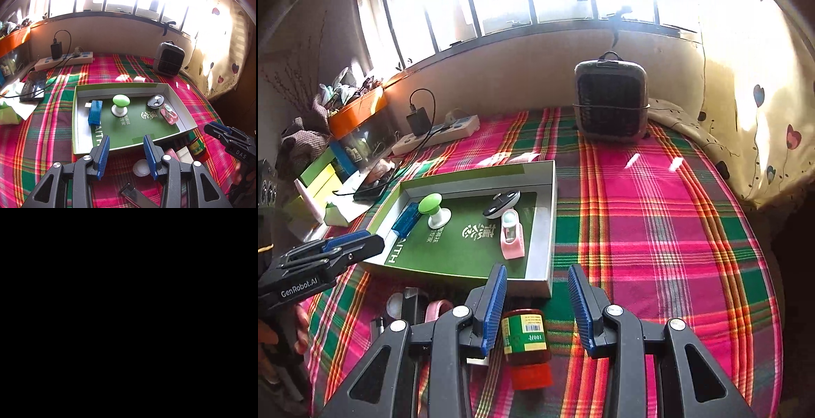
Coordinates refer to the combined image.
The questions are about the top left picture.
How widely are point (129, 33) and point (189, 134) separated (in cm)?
48.3

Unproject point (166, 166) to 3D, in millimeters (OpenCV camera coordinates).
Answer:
(31, 48, 67)

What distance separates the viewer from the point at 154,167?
6.7 centimetres

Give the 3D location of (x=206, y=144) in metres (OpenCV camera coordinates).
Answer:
(0.207, 0.101, 0.201)

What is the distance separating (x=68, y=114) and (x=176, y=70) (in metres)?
0.401

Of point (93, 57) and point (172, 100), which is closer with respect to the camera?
point (172, 100)

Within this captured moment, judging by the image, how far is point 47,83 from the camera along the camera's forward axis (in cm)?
24.2

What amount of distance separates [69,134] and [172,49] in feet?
1.336

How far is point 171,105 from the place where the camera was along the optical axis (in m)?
0.272

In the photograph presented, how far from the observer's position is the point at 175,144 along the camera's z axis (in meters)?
0.189

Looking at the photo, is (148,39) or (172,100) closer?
(172,100)

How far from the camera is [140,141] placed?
0.593 feet

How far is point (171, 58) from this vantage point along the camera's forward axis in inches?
13.63

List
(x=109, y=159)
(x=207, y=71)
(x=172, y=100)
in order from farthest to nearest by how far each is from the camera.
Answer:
(x=207, y=71)
(x=172, y=100)
(x=109, y=159)

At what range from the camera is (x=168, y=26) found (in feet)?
1.310

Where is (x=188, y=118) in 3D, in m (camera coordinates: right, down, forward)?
(0.144, 0.032, 0.215)

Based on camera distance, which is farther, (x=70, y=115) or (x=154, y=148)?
(x=70, y=115)

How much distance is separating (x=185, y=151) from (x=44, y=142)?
26.2 centimetres

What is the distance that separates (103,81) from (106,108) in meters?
0.102

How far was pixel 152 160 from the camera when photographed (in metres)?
0.075

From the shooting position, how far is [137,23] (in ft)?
1.270

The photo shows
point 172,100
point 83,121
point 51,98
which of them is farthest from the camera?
point 172,100

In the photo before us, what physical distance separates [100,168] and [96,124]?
0.118 m
